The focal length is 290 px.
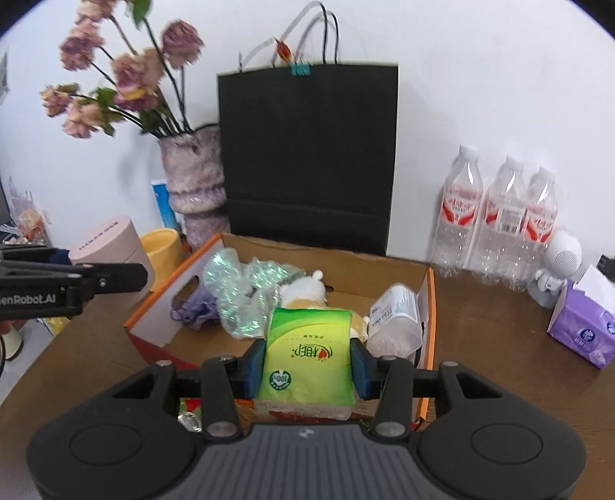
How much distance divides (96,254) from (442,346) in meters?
0.381

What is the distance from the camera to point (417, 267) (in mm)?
366

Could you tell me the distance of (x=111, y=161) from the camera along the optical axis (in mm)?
640

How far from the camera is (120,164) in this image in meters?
0.633

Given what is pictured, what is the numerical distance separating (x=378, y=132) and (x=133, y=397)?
13.41 inches

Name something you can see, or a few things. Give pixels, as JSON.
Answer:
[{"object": "purple tissue pack", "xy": [583, 327]}]

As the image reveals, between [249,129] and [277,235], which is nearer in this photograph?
[249,129]

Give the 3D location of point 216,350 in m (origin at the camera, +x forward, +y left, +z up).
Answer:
(0.345, 0.116, -0.093)

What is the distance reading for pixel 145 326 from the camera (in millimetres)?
313

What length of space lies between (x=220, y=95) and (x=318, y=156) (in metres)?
0.173

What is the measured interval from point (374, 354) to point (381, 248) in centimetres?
15.4

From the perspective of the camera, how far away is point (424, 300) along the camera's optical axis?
339 mm

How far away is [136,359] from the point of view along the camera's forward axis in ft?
1.089

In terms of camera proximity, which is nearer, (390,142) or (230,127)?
(390,142)

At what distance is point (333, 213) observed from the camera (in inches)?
15.20

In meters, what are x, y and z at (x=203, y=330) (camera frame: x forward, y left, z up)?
(0.373, 0.145, -0.072)

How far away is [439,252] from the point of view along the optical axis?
17.36 inches

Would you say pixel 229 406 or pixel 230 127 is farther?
pixel 230 127
